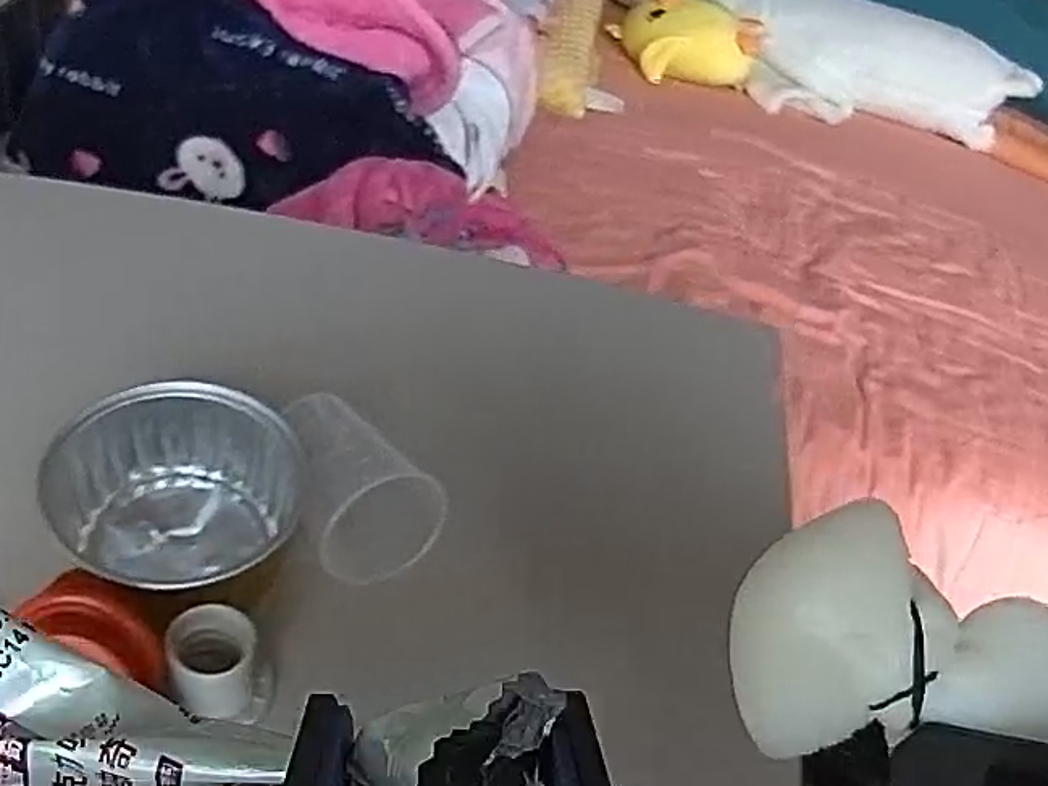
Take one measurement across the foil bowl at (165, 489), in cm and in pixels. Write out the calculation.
Real size ~ 8.2 cm
Edge pixels: (39, 486), (301, 486)
Apparent size = 301 - 39 = 262 px
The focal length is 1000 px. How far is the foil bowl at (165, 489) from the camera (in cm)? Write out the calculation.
Depth = focal length * real size / apparent size = 1000 * 8.2 / 262 = 31.3 cm
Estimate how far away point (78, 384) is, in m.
0.359
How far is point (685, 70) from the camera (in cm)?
134.2
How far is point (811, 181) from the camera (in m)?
1.205
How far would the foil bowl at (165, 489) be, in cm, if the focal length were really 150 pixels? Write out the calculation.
Depth = focal length * real size / apparent size = 150 * 8.2 / 262 = 4.7 cm
